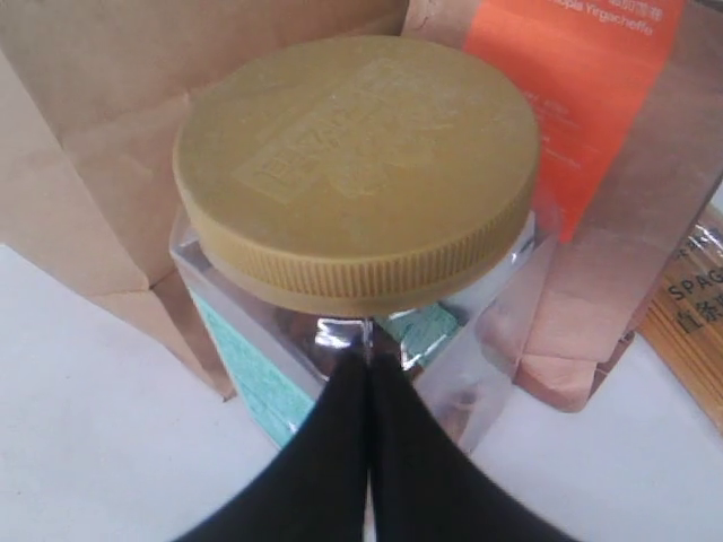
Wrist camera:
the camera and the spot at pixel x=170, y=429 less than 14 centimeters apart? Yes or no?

No

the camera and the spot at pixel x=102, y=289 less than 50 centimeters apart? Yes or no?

Yes

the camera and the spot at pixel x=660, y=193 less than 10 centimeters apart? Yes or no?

No

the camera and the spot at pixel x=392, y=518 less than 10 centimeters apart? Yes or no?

Yes

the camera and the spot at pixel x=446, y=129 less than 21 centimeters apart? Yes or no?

Yes

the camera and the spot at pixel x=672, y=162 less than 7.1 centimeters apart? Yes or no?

No

